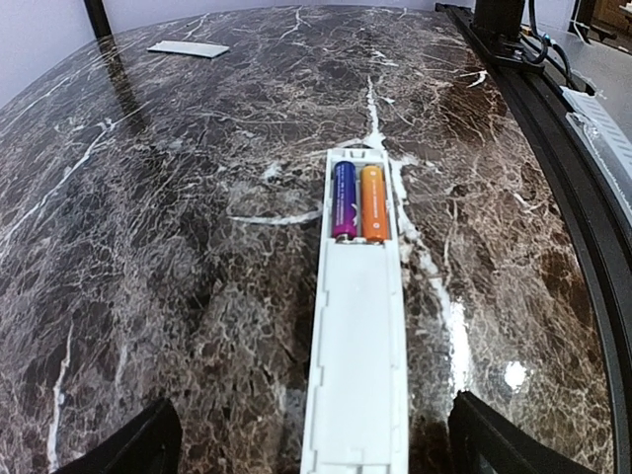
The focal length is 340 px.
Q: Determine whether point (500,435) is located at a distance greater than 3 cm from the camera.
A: Yes
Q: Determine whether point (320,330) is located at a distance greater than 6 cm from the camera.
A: Yes
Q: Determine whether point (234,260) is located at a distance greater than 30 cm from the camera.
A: No
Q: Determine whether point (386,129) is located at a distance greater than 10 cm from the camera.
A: Yes
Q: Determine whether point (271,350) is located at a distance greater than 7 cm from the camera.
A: Yes
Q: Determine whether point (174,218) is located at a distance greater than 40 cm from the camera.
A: No
